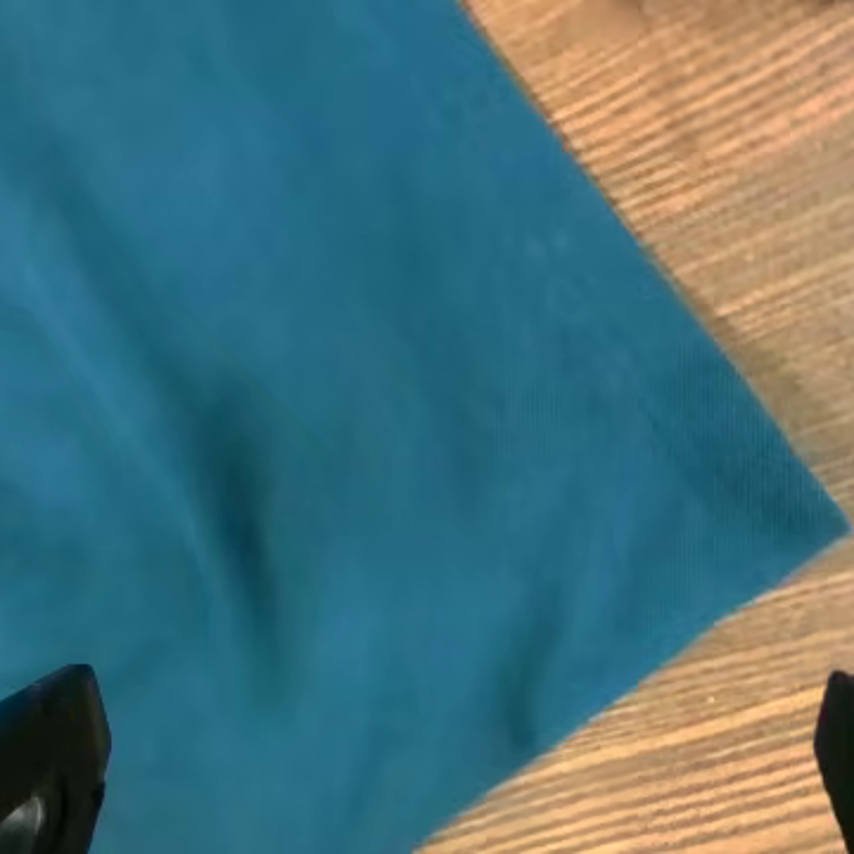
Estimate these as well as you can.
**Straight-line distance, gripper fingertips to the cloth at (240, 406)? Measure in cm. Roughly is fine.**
Around 15cm, I'd say.

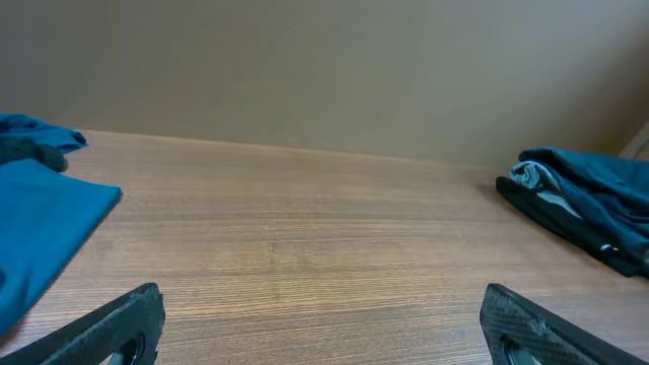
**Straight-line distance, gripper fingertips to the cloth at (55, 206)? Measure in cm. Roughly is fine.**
Around 39cm, I'd say.

